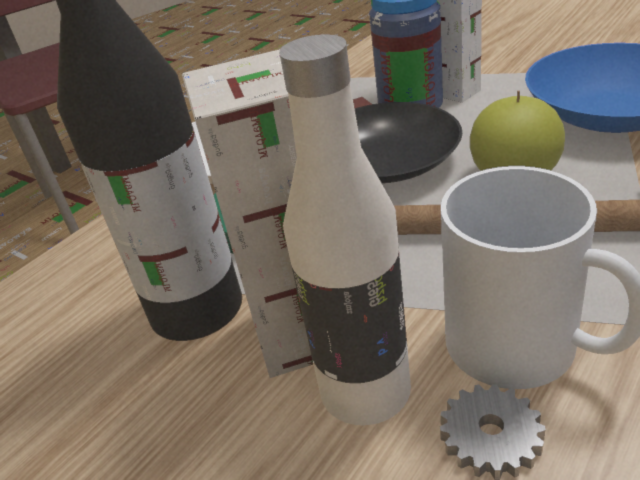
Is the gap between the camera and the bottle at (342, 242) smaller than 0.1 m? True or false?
False

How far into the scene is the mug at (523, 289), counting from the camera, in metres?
0.346 m

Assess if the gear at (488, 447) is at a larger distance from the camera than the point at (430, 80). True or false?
False

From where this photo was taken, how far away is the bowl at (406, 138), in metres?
0.662 m

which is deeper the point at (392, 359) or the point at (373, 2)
The point at (373, 2)

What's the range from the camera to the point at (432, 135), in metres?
0.647 m

